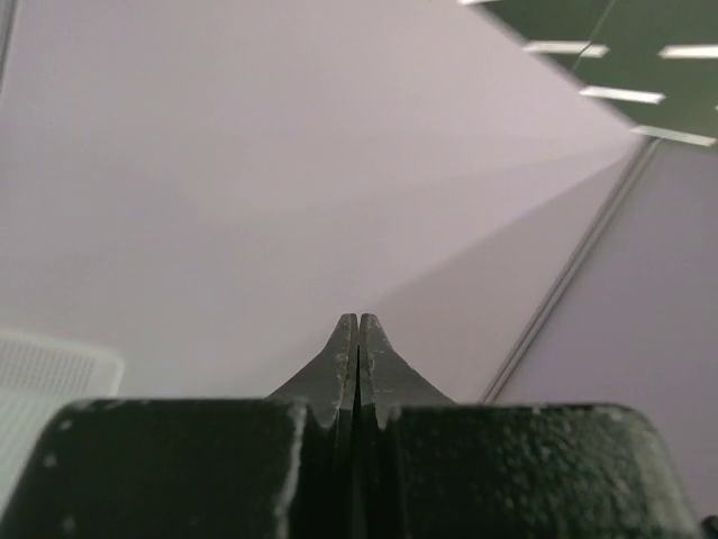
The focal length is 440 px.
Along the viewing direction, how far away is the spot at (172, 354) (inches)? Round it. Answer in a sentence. Looking through the camera, the spot at (172, 354) is about 34 inches away.
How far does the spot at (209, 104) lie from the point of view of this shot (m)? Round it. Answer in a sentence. The range from the camera to the spot at (209, 104) is 0.68 meters.
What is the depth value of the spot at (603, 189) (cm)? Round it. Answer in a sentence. From the viewpoint of this photo, the spot at (603, 189) is 104 centimeters away.
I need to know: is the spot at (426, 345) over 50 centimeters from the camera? Yes.
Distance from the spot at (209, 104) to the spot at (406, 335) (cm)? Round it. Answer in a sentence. distance from the spot at (406, 335) to the spot at (209, 104) is roughly 64 centimeters
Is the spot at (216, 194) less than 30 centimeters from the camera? No.
